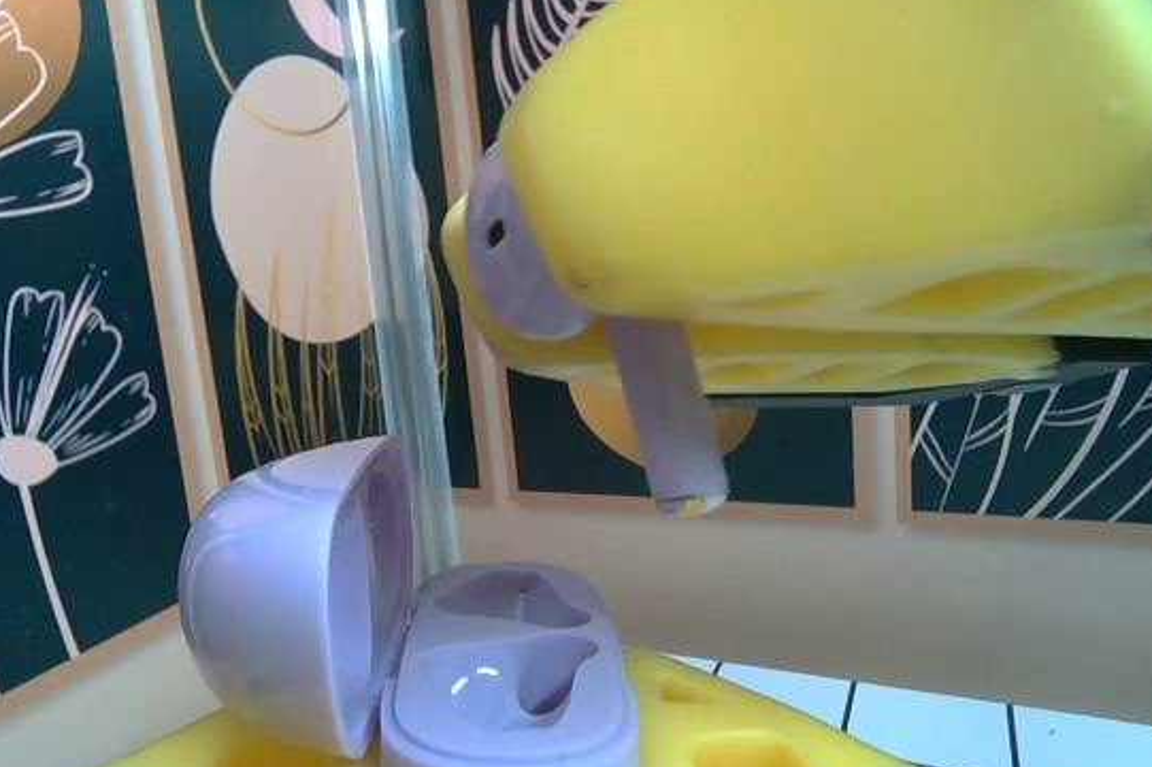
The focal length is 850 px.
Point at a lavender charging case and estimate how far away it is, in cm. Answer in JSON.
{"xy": [486, 672], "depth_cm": 6.6}
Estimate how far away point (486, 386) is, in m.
0.824
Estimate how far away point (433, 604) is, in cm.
7.7
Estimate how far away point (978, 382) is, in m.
0.094
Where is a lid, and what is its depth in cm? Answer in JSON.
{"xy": [297, 559], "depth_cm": 6.1}
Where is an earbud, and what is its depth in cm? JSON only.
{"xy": [669, 410], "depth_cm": 6.2}
